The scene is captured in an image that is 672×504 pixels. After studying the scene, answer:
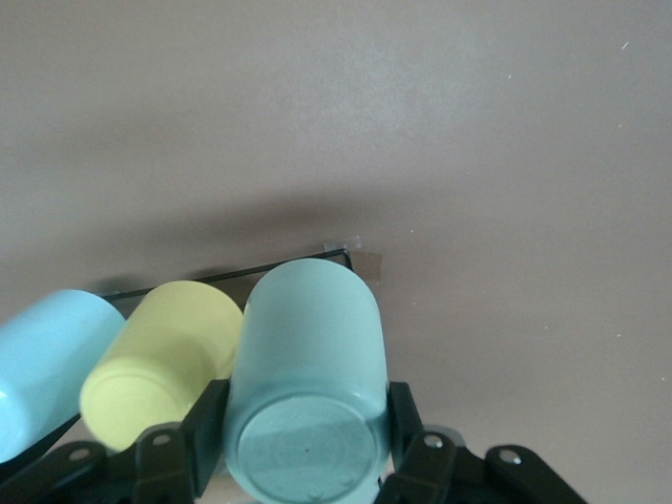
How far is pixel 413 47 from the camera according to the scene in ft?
0.991

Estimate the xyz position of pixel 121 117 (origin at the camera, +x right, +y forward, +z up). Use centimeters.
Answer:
(-16.8, 31.2, 10.6)

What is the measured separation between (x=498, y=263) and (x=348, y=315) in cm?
22.0

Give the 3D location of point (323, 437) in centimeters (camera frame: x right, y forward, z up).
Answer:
(-0.5, 13.4, -6.1)

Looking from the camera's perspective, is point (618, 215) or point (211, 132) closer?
point (211, 132)

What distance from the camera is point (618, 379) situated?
0.375 meters

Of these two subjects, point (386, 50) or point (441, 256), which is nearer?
point (386, 50)

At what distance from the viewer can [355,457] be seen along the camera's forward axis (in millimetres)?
135

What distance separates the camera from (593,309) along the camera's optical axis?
1.172 feet

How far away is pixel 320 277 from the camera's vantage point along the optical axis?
192mm

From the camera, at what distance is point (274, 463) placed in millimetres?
136

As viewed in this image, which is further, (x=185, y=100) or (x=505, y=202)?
(x=505, y=202)

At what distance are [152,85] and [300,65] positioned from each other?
0.114 metres

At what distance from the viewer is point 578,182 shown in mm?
329

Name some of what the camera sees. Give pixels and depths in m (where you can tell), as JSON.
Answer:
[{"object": "light blue cup", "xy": [47, 357], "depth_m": 0.222}, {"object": "yellow cup", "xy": [168, 357], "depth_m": 0.205}, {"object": "pale sage-green cup", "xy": [305, 347], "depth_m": 0.146}, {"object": "black wire rack", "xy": [215, 277]}]

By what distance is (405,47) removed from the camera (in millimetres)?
302

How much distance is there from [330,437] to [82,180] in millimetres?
303

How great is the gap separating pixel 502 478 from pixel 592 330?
1.068ft
